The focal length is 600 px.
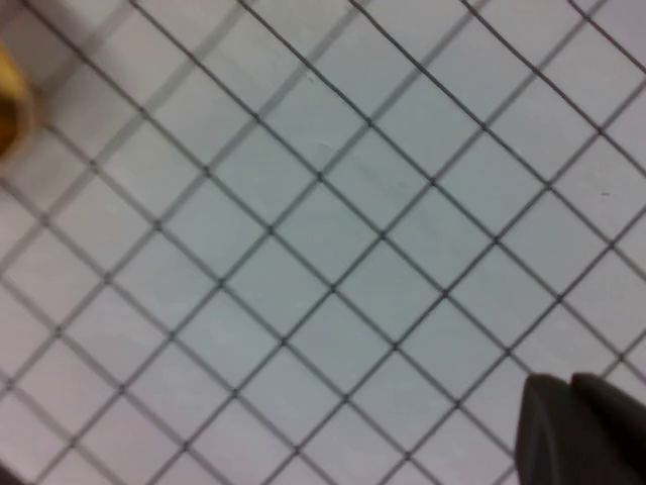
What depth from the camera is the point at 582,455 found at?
0.279 feet

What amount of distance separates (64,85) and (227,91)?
0.090m

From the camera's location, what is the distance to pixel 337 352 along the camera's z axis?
1.166ft

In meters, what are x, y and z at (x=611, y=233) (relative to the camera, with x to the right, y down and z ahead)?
(0.171, -0.009, 0.353)

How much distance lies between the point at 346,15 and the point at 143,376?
23.8 centimetres

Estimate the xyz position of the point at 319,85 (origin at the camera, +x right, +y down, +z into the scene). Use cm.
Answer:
(0.3, -9.3, 34.6)

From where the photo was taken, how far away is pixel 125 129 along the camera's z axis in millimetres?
344

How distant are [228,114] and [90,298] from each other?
0.133 metres

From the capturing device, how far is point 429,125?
34.9cm

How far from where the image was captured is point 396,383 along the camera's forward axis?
357 millimetres

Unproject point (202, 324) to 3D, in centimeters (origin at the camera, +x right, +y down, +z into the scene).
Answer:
(-6.6, 4.4, 35.6)

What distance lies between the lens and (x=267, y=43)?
13.46 inches

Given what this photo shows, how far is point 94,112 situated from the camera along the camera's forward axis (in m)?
0.342

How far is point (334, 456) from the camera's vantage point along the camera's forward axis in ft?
1.198

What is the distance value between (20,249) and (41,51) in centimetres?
11.1

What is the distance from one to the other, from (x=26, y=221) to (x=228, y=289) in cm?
12.1

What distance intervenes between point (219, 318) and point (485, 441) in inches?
6.78

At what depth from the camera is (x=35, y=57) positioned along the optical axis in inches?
13.32
